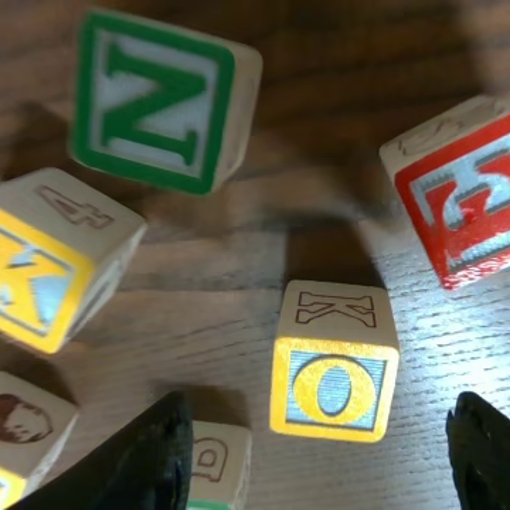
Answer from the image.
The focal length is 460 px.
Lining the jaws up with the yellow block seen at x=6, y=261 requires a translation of 6.8 cm left and 2.6 cm up.
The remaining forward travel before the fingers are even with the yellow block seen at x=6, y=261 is 2.0 cm.
